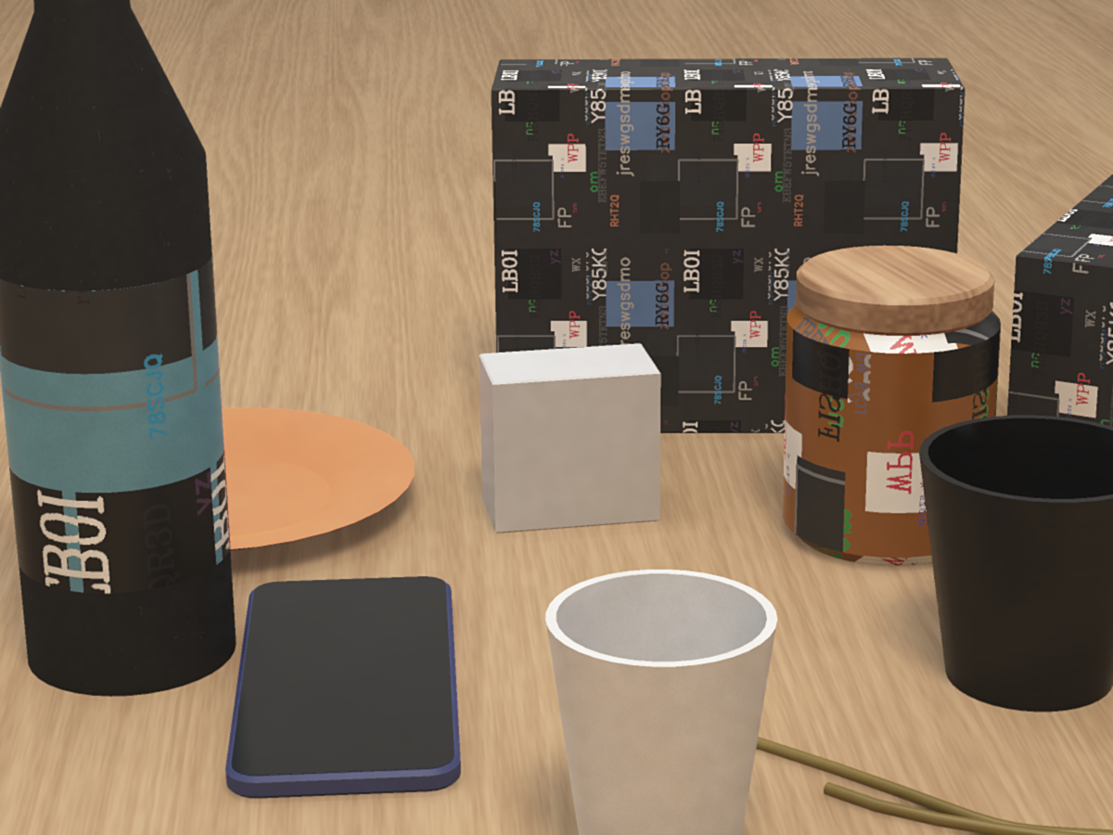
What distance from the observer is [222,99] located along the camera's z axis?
5.807 ft

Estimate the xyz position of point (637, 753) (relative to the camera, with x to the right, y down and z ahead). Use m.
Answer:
(0.024, 0.098, 0.705)

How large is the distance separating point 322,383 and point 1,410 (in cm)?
15.2

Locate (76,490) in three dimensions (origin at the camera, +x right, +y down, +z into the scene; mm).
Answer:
(-165, 25, 831)

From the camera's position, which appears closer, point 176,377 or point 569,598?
point 569,598

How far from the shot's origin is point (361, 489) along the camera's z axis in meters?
1.012

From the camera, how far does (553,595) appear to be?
935mm

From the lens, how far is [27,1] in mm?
2159

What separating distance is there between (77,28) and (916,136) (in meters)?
0.404

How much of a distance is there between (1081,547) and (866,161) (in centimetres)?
29.6

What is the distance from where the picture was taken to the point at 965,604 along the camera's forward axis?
833 millimetres

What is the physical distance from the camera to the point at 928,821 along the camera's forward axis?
0.764 metres

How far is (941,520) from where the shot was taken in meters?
0.828

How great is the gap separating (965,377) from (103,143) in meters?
0.344

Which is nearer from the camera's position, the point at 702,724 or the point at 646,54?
the point at 702,724

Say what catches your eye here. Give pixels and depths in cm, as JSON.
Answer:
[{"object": "phone", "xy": [346, 689], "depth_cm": 84.1}]

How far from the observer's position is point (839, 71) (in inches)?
42.29

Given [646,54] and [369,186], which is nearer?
[369,186]
